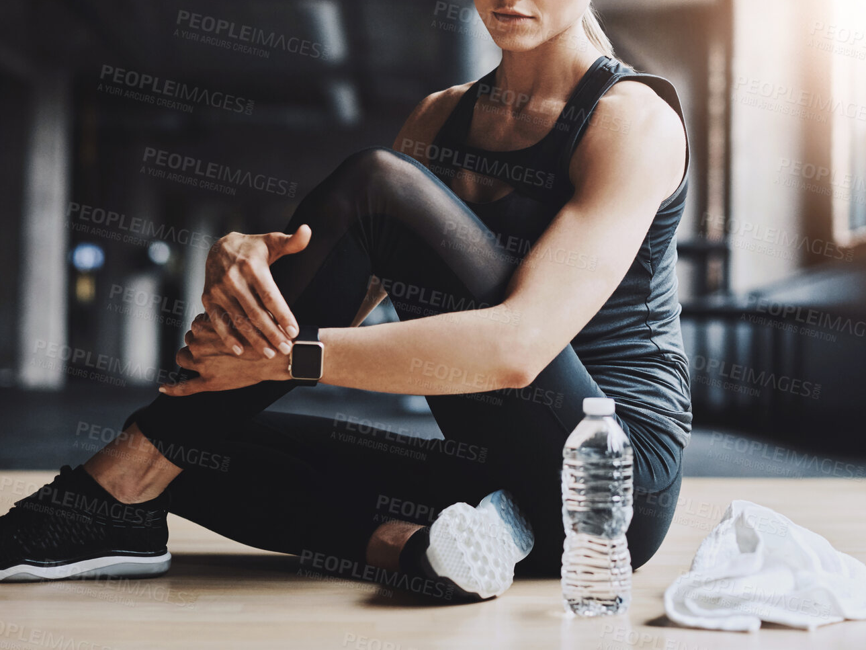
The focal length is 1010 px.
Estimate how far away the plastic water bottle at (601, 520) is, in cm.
132.9
